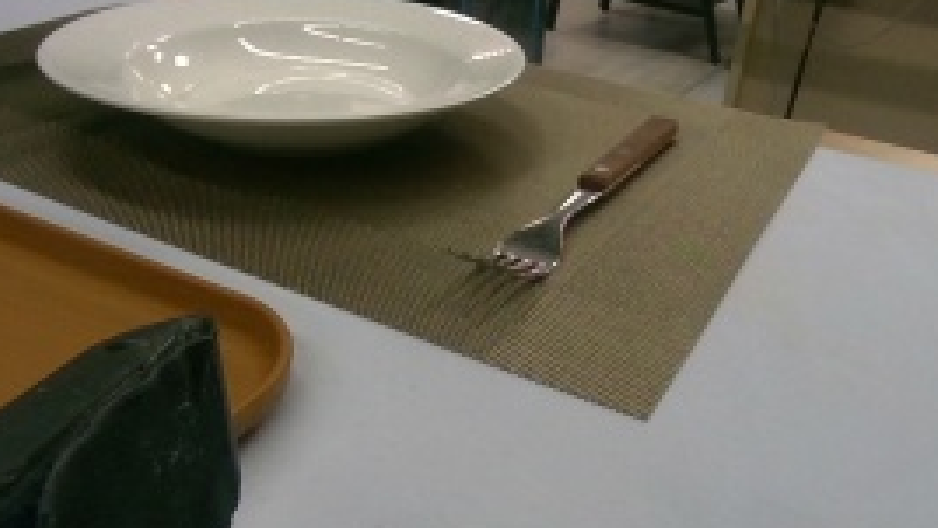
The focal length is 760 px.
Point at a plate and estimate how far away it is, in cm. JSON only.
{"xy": [302, 71], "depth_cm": 40.8}
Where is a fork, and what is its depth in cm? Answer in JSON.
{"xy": [526, 253], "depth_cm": 28.4}
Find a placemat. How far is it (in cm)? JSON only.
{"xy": [341, 225], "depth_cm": 29.0}
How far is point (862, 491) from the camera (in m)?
0.195
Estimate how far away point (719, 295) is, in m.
0.271
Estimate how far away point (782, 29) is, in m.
1.446
